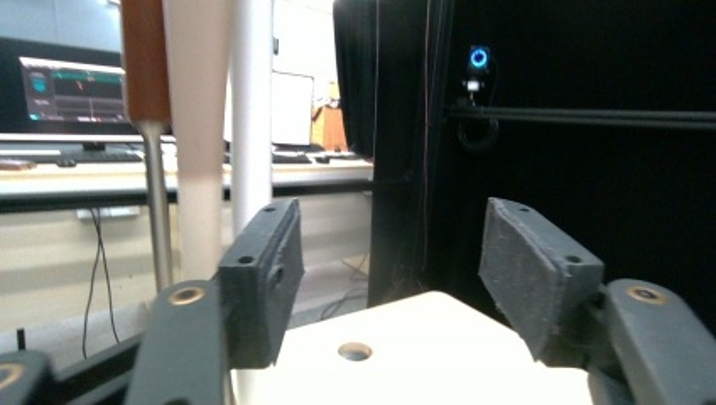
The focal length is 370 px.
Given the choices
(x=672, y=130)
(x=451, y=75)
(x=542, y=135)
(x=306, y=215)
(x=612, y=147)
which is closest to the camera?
(x=672, y=130)

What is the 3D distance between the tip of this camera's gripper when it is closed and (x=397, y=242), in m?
1.440

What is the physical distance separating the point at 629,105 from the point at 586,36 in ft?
0.796

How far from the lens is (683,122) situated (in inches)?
34.42

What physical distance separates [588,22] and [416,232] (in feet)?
2.938

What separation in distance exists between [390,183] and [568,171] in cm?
59.8

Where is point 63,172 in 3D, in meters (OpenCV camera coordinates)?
(-0.886, -0.089, 1.087)

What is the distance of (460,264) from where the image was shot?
1.537 meters

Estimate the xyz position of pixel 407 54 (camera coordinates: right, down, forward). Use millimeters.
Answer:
(178, -541, 1335)

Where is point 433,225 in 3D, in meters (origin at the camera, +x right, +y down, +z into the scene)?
(0.311, 0.095, 1.538)

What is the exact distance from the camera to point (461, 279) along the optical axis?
5.033 ft

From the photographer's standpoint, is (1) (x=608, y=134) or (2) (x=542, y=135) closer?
(1) (x=608, y=134)

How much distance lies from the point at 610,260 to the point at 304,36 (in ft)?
14.134

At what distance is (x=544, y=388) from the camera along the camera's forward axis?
45.4 centimetres

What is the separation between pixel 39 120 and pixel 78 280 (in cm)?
60.6

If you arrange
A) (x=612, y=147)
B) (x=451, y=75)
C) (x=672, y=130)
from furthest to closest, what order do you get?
(x=451, y=75) > (x=612, y=147) > (x=672, y=130)

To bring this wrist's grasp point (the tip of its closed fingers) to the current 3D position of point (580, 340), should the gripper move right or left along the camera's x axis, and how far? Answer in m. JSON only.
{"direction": "right", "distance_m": 0.035}

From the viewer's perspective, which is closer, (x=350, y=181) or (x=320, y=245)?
(x=350, y=181)

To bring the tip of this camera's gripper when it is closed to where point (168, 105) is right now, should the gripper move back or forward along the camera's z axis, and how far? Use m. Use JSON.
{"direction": "forward", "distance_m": 0.025}

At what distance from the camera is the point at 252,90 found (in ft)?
0.507

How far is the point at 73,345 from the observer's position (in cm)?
136.2

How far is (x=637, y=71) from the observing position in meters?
0.962

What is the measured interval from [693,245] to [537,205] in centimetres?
41.6

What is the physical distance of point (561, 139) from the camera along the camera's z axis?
1150 millimetres

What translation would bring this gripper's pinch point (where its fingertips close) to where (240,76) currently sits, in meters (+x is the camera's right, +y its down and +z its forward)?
(-0.059, -0.060, 0.039)

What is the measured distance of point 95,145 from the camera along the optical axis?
4.692 ft

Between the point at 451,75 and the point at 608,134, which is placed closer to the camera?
the point at 608,134
